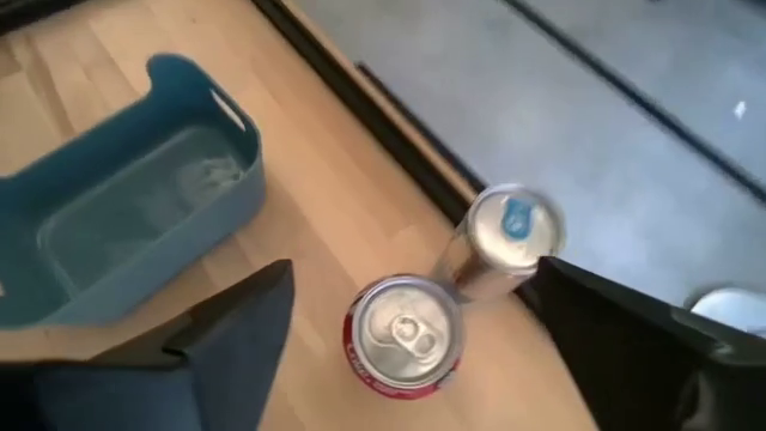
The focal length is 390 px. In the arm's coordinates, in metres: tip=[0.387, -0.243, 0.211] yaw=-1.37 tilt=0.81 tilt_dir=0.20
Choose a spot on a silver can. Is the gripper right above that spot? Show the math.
Silver can: at (402, 325)
Going straight down, the gripper lands at: (402, 335)
Error right in the image ≈ 0.000 m
Error up in the image ≈ 0.005 m
Image right, in the arm's axes = (cos(yaw), sin(yaw)) = (cos(-1.37), sin(-1.37)) = (0.199, -0.980)
Image up, in the arm's axes = (-sin(yaw), cos(yaw)) = (0.980, 0.199)
Move = error right × image right + error up × image up = 0.000 × (0.199, -0.980) + 0.005 × (0.980, 0.199) = (0.005, 0.001) m
Target = tip + move = (0.387, -0.243) + (0.005, 0.001) = (0.392, -0.242) m
Distance to move = √(0.005² + 0.001²) = 0.005 m
Lined up (within 0.02 m)? 0.005 < 0.02, so yes
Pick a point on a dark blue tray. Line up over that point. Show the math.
Dark blue tray: at (132, 199)
Going straight down, the gripper lands at: (402, 335)
Error right in the image ≈ -0.234 m
Error up in the image ≈ 0.134 m
Image right, in the arm's axes = (cos(yaw), sin(yaw)) = (cos(-1.37), sin(-1.37)) = (0.199, -0.980)
Image up, in the arm's axes = (-sin(yaw), cos(yaw)) = (0.980, 0.199)
Move = error right × image right + error up × image up = -0.234 × (0.199, -0.980) + 0.134 × (0.980, 0.199) = (0.085, 0.256) m
Target = tip + move = (0.387, -0.243) + (0.085, 0.256) = (0.472, 0.013) m
Distance to move = √(0.085² + 0.256²) = 0.270 m
Lined up to begin with (within 0.02 m)? 0.270 ≥ 0.02, so no
